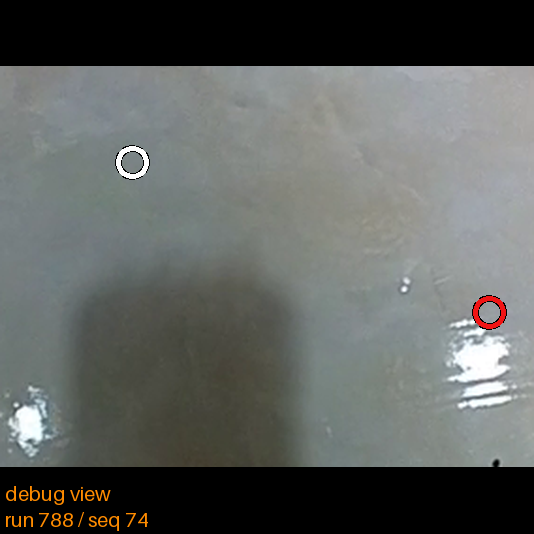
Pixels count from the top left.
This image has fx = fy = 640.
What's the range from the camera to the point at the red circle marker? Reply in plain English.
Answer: Approximately 9.9 cm.
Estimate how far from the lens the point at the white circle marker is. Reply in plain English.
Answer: That's 11.0 cm.
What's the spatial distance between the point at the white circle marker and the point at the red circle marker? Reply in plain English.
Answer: I'd say 6.5 cm.
